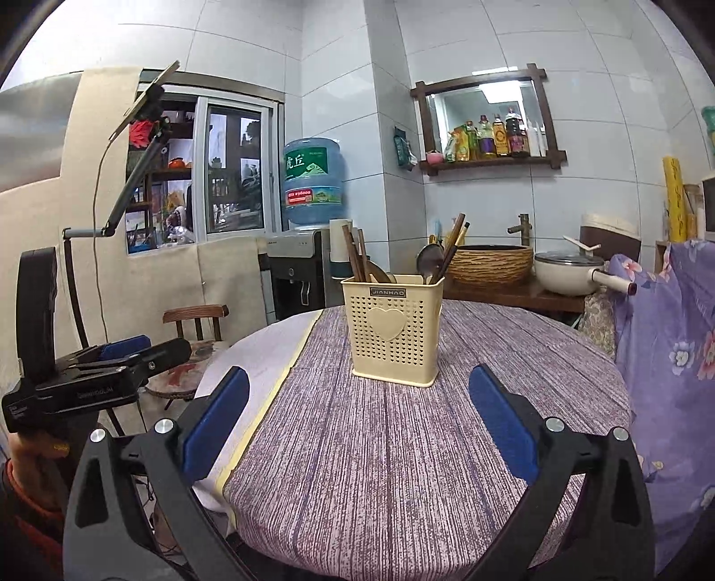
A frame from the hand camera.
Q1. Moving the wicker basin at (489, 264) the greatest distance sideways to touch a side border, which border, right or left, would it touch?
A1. left

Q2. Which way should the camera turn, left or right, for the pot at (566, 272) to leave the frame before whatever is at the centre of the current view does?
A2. left

